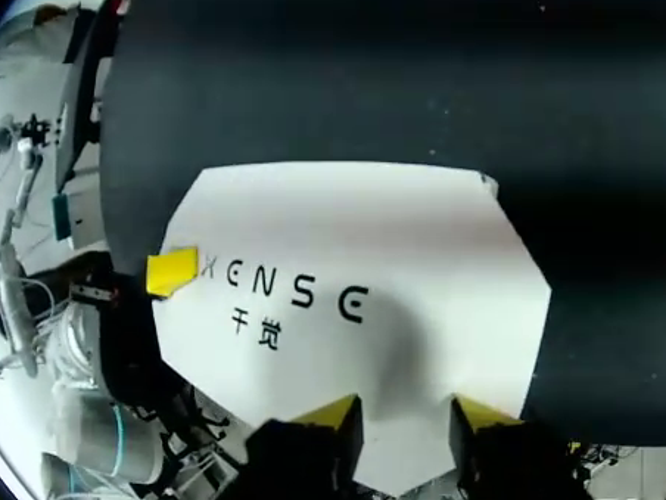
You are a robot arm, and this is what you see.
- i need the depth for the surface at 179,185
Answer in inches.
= 12.1
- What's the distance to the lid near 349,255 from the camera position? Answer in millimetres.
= 142
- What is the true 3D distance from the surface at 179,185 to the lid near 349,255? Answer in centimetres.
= 25.6
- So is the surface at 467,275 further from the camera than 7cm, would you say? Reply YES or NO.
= YES
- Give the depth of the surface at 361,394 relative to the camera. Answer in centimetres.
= 11.3
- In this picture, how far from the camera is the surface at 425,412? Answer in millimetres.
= 100
